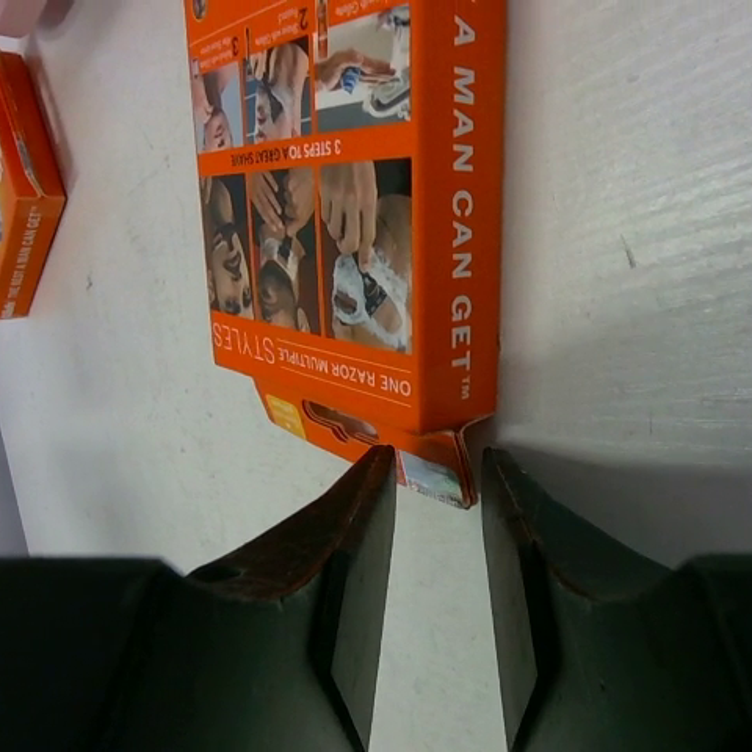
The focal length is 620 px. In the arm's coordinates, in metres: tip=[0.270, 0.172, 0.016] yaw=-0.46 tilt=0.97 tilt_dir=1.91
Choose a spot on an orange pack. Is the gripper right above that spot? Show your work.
Orange pack: pixel (10, 188)
Going straight down, the gripper lands at: (428, 451)
Offset right in the image ≈ -0.328 m
Offset up in the image ≈ 0.071 m
Image right, in the arm's axes = (cos(yaw), sin(yaw)) = (cos(-0.46), sin(-0.46)) = (0.896, -0.444)
Image up, in the arm's axes = (-sin(yaw), cos(yaw)) = (0.444, 0.896)
Move = offset right × image right + offset up × image up = -0.328 × (0.896, -0.444) + 0.071 × (0.444, 0.896) = (-0.262, 0.209) m
Goal = tip + move = (0.270, 0.172) + (-0.262, 0.209) = (0.008, 0.381) m
Length of the move = √((-0.262)² + 0.209²) = 0.335 m
Lined up (within 0.02 m)? 0.335 ≥ 0.02, so no
